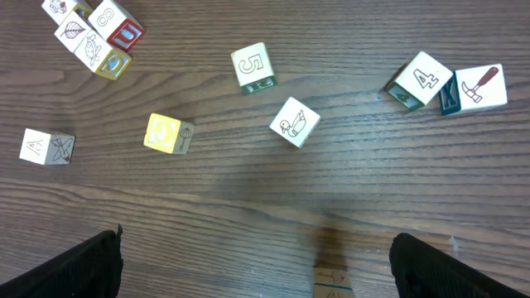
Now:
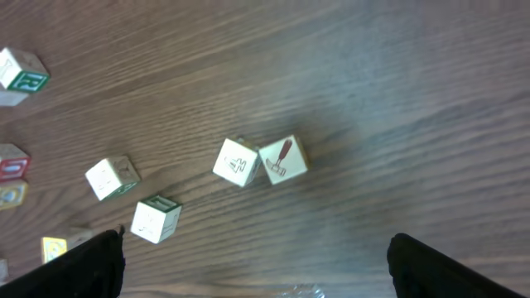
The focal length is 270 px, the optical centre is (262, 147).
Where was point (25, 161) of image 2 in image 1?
[139, 33]
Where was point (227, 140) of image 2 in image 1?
[422, 52]
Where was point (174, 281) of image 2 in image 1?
[280, 203]
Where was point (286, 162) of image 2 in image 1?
[484, 90]
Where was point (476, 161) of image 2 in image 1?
out of view
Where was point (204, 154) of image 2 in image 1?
[362, 72]
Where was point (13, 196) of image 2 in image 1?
[115, 66]
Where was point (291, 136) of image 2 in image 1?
[499, 65]
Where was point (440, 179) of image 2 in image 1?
out of view
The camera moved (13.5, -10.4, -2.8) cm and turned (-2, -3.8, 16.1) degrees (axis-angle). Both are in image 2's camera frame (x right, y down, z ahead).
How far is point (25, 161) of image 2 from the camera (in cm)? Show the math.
In image 1: (139, 33)
Lens distortion: small
Without the rotation = (139, 33) rotated by (2, 3.8, -16.1) degrees = (131, 61)
Disparity in x = 131 - 25 = 106 px
Pixels from centre = 131 - 262 = -131 px
Depth = (focal length * move right - pixels from centre * move ahead) / disparity = (270 * 13.5 - (-131) * (-2.8)) / 106 = (3645 - 366.8) / 106 = 3278.2 / 106 = 30.9 cm
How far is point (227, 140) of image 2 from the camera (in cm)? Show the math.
In image 1: (422, 52)
Lens distortion: small
Without the rotation = (422, 52) rotated by (2, 3.8, -16.1) degrees = (413, -8)
Disparity in x = 413 - 227 = 186 px
Pixels from centre = 413 - 262 = 151 px
Depth = (focal length * move right - pixels from centre * move ahead) / disparity = (270 * 13.5 - 151 * (-2.8)) / 186 = (3645 - (-422.8)) / 186 = 4067.8 / 186 = 21.9 cm
